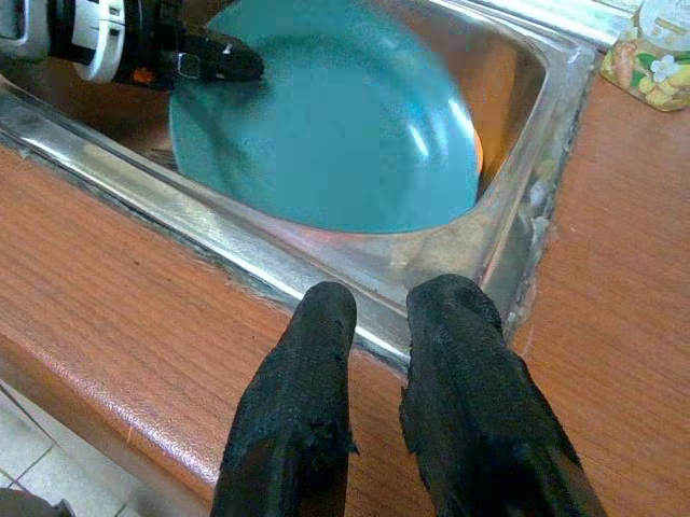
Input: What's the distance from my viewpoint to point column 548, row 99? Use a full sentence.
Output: Point column 548, row 99 appears at a camera distance of 33.2 centimeters.
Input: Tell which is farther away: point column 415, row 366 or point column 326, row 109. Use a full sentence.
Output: Of the two, point column 415, row 366 and point column 326, row 109, the farther is point column 326, row 109.
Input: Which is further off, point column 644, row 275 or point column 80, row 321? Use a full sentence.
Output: Measured from the camera, the farther of point column 644, row 275 and point column 80, row 321 is point column 644, row 275.
